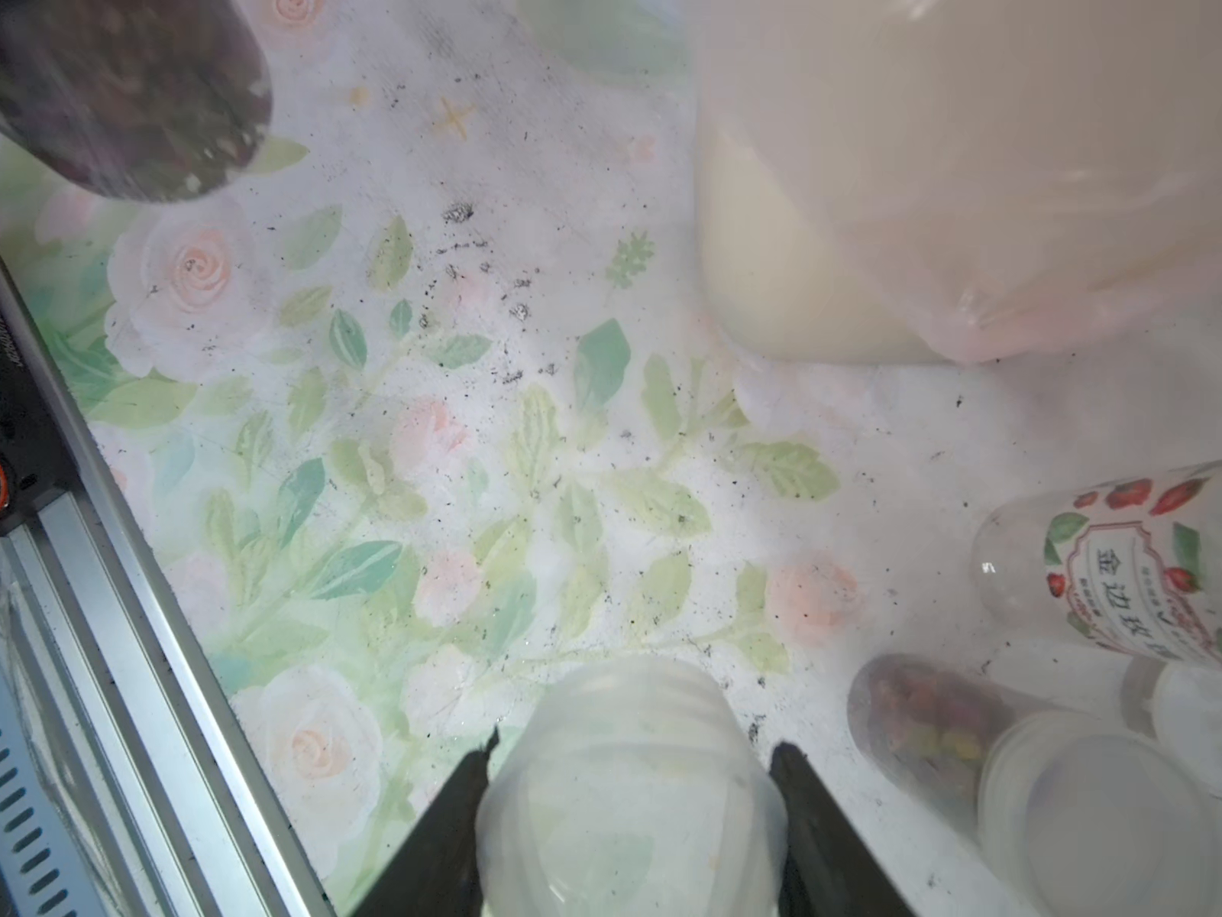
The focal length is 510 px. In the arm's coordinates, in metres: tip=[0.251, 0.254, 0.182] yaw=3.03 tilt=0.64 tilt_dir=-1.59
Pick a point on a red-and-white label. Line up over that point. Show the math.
Red-and-white label: at (1175, 571)
Spot straight below the gripper: (627, 772)
Error right in the image ≈ 0.163 m
Error up in the image ≈ 0.037 m
Image right, in the arm's axes = (cos(yaw), sin(yaw)) = (cos(3.03), sin(3.03)) = (-0.994, 0.111)
Image up, in the arm's axes = (-sin(yaw), cos(yaw)) = (-0.111, -0.994)
Move = error right · image right + error up · image up = 0.163 · (-0.994, 0.111) + 0.037 · (-0.111, -0.994) = (-0.166, -0.019) m
Goal = tip + move = (0.251, 0.254) + (-0.166, -0.019) = (0.085, 0.235) m
Distance to move = √((-0.166)² + (-0.019)²) = 0.167 m
Already lined up (within 0.02 m)? 0.167 ≥ 0.02, so no
